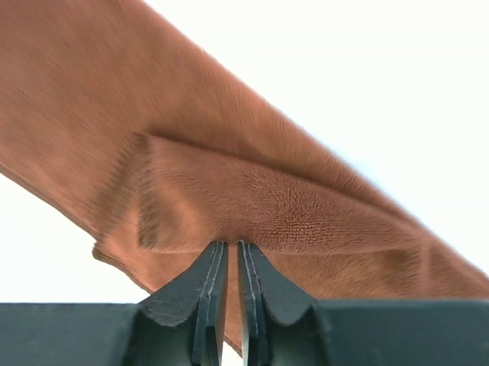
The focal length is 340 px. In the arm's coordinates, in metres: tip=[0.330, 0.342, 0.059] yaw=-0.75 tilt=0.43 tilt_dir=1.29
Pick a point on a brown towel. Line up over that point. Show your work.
Brown towel: pixel (92, 104)
Spot straight below the gripper: (236, 219)
Offset right in the picture ≈ -0.083 m
Offset up in the picture ≈ 0.050 m
Picture right, in the arm's axes = (cos(yaw), sin(yaw)) = (cos(-0.75), sin(-0.75)) = (0.732, -0.682)
Picture up, in the arm's axes = (-sin(yaw), cos(yaw)) = (0.682, 0.732)
Move = offset right × picture right + offset up × picture up = -0.083 × (0.732, -0.682) + 0.050 × (0.682, 0.732) = (-0.027, 0.093) m
Goal = tip + move = (0.330, 0.342) + (-0.027, 0.093) = (0.303, 0.435) m
Length of the move = √((-0.027)² + 0.093²) = 0.097 m
Lined up to begin with (within 0.02 m)? 0.097 ≥ 0.02, so no
